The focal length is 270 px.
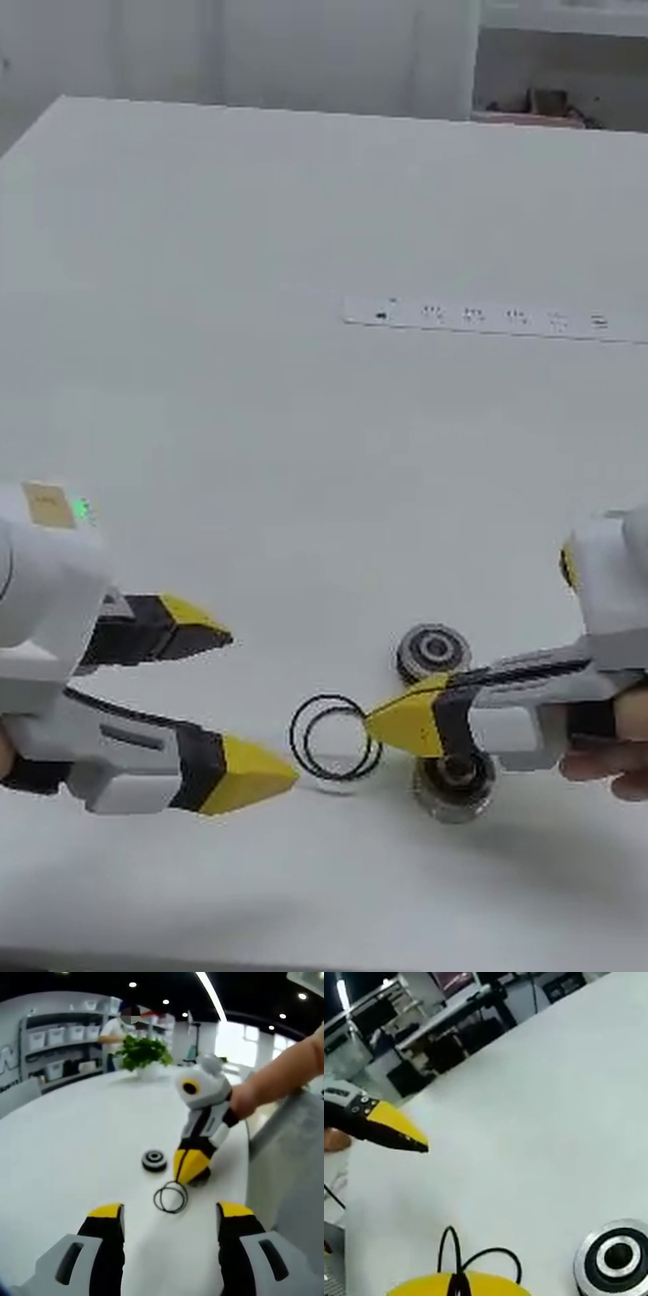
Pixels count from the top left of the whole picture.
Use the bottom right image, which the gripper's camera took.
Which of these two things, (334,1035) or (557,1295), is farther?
(334,1035)

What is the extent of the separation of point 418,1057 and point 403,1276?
3.711 metres

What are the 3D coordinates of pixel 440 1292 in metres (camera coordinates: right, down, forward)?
(-0.014, 0.054, 0.080)

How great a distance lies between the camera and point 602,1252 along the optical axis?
0.101 m

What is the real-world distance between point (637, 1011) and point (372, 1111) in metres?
0.402

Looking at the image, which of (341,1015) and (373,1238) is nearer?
(373,1238)

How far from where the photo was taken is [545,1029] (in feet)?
1.563

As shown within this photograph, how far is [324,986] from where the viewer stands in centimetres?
295.4

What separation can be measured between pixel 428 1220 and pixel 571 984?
6.633 feet

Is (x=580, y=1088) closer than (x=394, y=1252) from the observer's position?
No

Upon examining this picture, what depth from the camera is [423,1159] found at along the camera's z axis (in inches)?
11.68

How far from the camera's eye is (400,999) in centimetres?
393.1

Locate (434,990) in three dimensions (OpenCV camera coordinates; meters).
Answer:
(-0.822, -2.412, 4.052)

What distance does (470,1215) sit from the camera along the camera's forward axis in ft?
0.626

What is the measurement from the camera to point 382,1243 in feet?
0.682

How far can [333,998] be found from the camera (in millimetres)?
3373

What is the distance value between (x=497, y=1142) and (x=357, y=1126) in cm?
12.7
